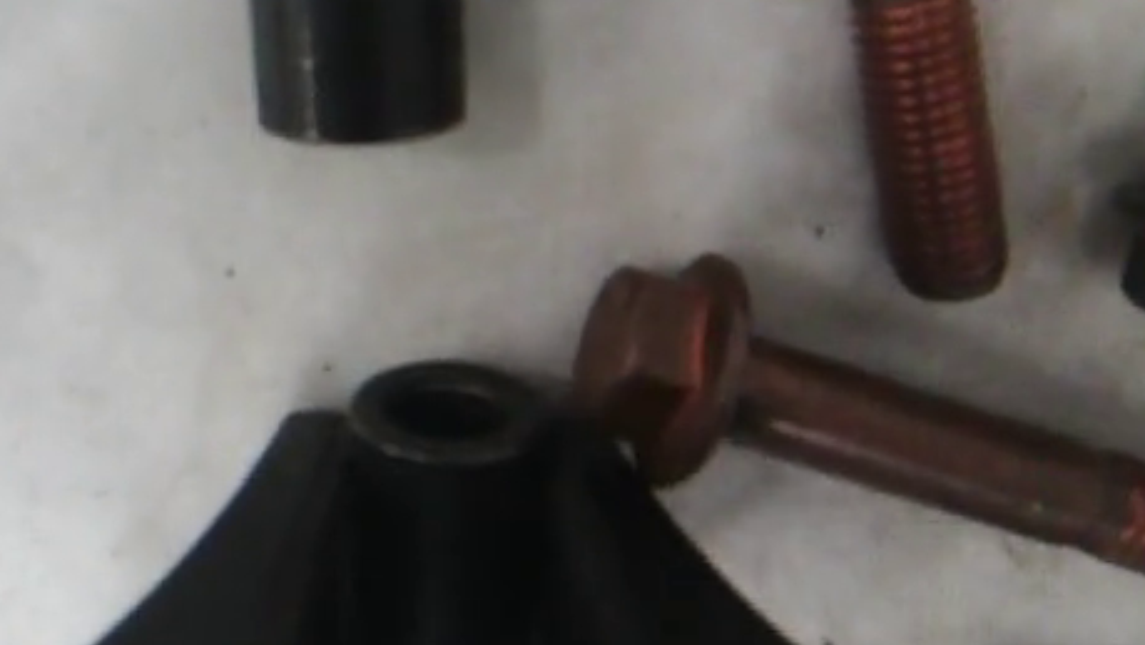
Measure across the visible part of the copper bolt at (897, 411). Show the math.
True span ≈ 5.0 cm
Opposite edges: (581, 350), (1125, 456)
Apparent span = √((1125 − 581)² + (456 − 350)²) = 554 px
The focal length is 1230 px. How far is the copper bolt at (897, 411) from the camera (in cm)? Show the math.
Depth = focal length × true span ÷ apparent span = 1230 × 5.0 ÷ 554 = 11.1 cm
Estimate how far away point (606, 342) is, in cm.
10.9
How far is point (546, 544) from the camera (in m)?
0.10
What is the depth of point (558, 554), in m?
0.10
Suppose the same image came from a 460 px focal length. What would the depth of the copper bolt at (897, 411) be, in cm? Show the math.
Depth = focal length × true span ÷ apparent span = 460 × 5.0 ÷ 554 = 4.2 cm
